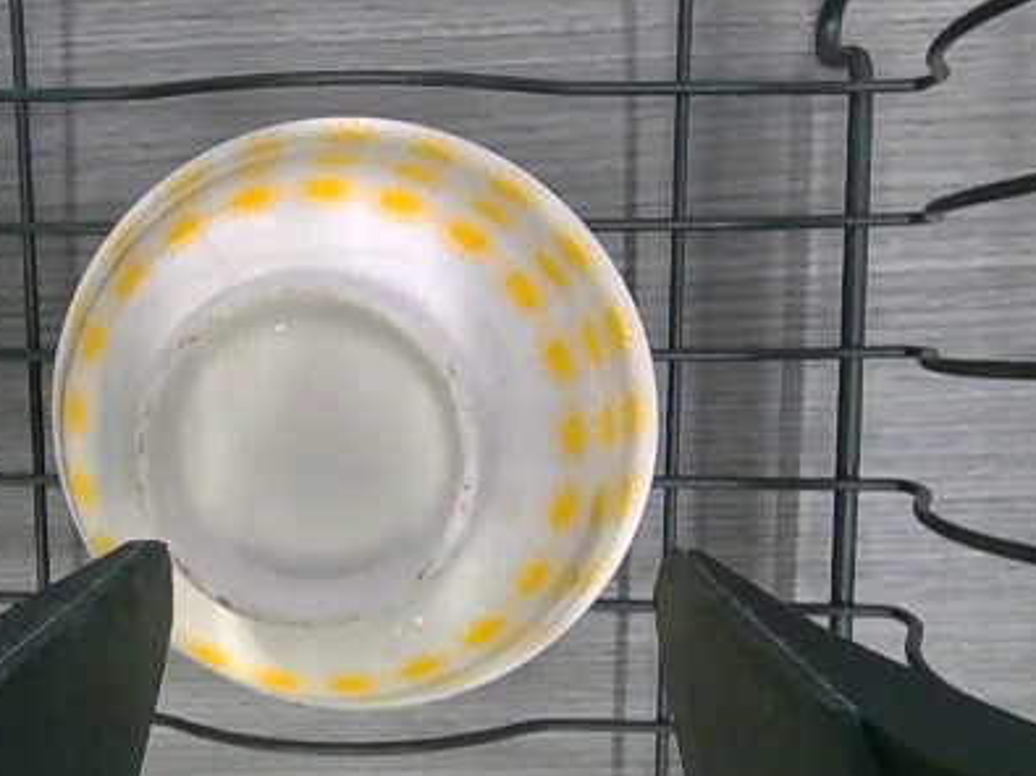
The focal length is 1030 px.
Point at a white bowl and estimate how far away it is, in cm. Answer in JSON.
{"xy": [355, 373], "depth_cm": 15.7}
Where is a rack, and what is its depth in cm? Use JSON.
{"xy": [845, 72], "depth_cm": 22.2}
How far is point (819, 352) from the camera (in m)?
0.221
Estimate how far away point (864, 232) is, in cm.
22.2
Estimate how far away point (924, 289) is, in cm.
22.5
